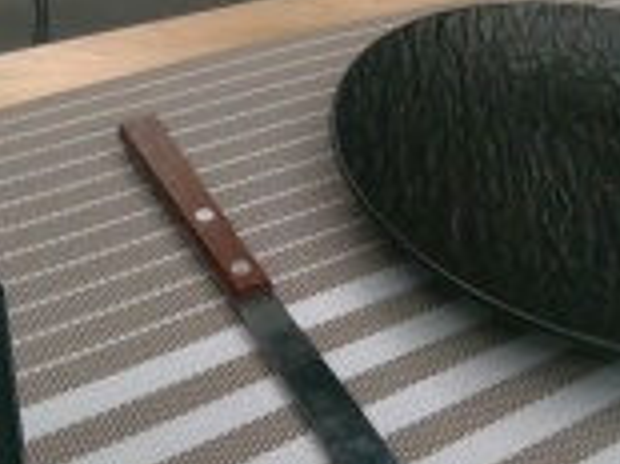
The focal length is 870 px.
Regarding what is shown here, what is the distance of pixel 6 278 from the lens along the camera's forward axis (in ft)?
0.911

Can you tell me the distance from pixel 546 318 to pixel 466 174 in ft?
0.273

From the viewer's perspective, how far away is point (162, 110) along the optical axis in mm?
353

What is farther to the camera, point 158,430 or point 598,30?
point 598,30

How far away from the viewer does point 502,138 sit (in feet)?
1.102

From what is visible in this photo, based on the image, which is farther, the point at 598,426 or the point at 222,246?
the point at 222,246

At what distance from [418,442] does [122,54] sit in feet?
0.853

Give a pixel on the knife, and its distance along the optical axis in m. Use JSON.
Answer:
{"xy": [286, 350], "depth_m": 0.256}

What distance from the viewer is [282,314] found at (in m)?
0.265

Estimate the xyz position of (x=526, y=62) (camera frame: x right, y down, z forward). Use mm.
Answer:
(91, -70, 368)

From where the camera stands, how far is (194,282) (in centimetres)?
28.1

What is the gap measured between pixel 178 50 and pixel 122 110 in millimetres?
82

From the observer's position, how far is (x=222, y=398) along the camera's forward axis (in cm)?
24.6

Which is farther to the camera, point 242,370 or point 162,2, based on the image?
point 162,2

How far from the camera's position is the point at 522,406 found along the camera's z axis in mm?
249

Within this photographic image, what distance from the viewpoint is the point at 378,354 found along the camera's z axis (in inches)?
10.29

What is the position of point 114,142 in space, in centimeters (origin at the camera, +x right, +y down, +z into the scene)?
(-7.4, -3.3, 33.6)

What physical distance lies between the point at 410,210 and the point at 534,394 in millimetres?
72
